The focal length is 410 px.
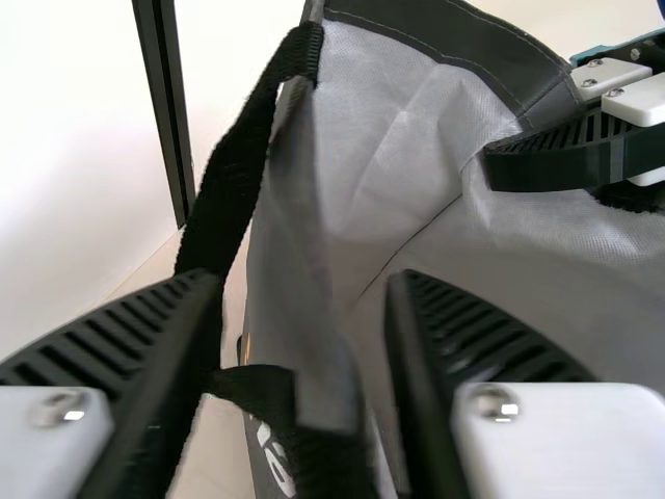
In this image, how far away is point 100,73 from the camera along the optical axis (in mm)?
313

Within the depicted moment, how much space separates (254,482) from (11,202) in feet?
1.05

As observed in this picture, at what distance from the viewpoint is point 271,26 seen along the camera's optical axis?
49.1cm

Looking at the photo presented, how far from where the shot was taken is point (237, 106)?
1.692 feet

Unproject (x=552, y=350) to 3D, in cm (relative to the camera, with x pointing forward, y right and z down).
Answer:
(8.5, 4.7, 2.3)

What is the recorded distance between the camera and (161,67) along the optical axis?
367 mm

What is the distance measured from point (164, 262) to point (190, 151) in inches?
5.59

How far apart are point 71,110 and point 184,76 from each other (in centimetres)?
12.4

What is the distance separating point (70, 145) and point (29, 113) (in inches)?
1.72

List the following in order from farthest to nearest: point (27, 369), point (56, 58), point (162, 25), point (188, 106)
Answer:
point (188, 106) > point (162, 25) > point (56, 58) > point (27, 369)

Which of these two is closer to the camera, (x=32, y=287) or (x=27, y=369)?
(x=27, y=369)

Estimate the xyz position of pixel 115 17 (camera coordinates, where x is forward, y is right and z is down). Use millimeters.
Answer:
(301, -162, -169)

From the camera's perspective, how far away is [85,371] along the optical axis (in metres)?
0.08

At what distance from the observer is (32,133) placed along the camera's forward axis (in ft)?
0.95

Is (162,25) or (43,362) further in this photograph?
(162,25)

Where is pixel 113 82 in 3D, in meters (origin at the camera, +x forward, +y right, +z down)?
(0.328, -0.179, -0.131)

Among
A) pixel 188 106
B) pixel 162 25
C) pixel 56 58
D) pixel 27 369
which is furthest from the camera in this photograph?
pixel 188 106

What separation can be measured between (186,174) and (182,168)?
0.044 ft

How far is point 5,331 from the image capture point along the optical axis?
35.9 cm

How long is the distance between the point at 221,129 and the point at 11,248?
267mm

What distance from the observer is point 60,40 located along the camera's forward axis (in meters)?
0.27

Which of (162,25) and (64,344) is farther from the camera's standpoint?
(162,25)

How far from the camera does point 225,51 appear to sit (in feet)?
1.44
